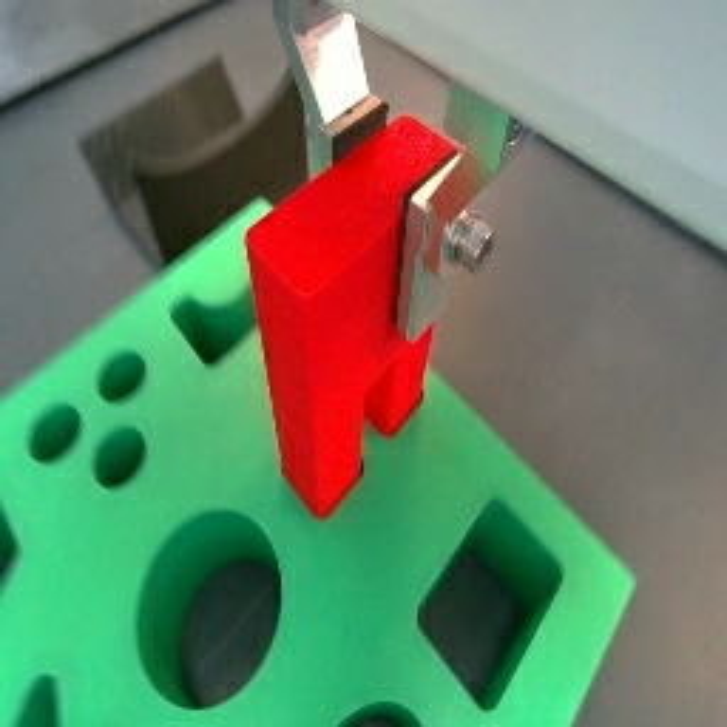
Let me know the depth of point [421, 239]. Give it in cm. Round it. 11
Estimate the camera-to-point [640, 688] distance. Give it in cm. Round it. 20
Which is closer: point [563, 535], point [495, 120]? point [495, 120]
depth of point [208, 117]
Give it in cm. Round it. 34
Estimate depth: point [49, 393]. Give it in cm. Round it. 20
